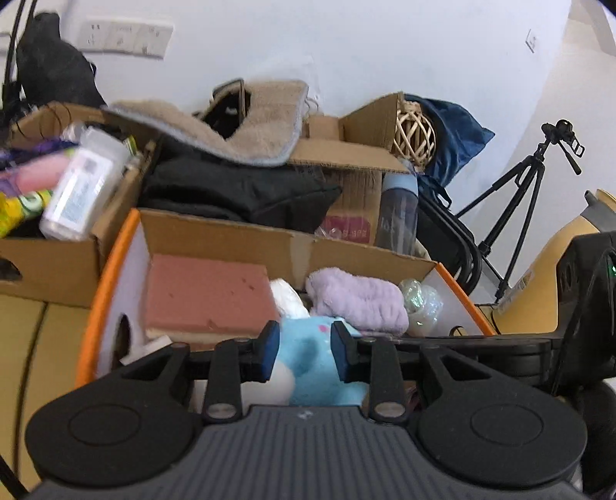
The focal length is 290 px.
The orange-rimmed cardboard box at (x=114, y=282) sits 13.5 centimetres from the camera.
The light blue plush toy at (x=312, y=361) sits 18.9 centimetres from the camera.
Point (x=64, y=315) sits 16.1 centimetres from the camera.
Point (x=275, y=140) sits 33.9 centimetres from the camera.
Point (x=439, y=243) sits 44.8 centimetres from the camera.
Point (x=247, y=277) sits 23.5 centimetres from the camera.
